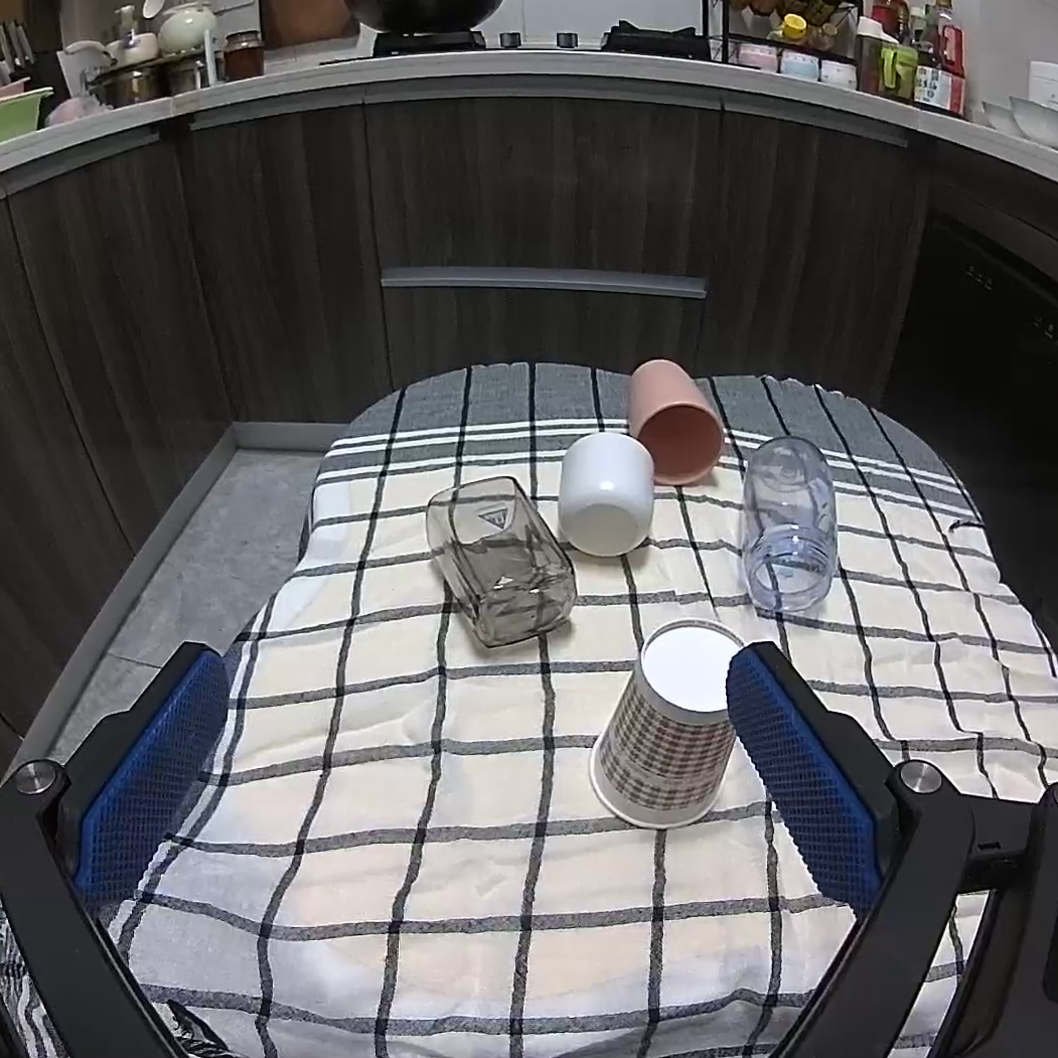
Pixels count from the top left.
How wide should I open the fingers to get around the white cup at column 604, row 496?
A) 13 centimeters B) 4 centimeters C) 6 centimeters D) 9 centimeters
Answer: C
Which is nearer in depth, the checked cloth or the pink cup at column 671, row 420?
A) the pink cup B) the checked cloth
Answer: B
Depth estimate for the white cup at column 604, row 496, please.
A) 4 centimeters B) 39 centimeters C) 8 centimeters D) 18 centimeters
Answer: B
